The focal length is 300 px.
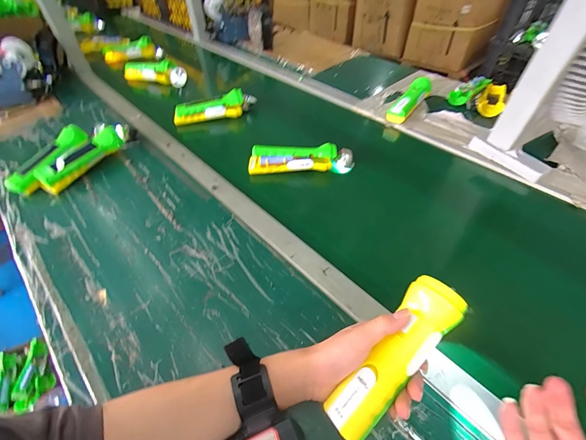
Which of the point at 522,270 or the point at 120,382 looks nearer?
the point at 120,382

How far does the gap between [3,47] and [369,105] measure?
0.882 metres

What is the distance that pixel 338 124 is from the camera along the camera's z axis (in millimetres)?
791

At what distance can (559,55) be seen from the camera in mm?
433

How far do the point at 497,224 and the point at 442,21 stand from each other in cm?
232.4

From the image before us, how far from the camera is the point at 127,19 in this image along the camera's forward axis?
4.378ft

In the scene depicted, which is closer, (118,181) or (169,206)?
(169,206)

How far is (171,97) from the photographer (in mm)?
905

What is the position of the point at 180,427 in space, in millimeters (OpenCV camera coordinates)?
(-104, 191, 272)

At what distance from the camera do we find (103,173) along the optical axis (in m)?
0.577

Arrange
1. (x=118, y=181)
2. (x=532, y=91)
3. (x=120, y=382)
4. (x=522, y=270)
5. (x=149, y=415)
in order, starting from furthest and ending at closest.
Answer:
(x=522, y=270), (x=118, y=181), (x=532, y=91), (x=120, y=382), (x=149, y=415)

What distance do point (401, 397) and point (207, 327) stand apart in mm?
237

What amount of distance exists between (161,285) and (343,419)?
0.948ft

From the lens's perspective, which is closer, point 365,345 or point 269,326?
point 365,345

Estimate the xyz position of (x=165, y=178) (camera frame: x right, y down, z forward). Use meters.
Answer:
(-0.244, -0.079, 0.565)

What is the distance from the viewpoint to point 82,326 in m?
0.384

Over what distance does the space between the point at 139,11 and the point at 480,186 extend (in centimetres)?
155.2

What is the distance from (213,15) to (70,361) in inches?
44.10

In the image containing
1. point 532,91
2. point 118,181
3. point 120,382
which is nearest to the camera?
point 120,382

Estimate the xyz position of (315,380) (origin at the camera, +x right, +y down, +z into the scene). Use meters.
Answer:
(0.021, 0.155, 0.285)

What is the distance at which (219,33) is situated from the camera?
1.103 m

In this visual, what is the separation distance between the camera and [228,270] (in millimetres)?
435

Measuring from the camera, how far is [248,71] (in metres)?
1.188
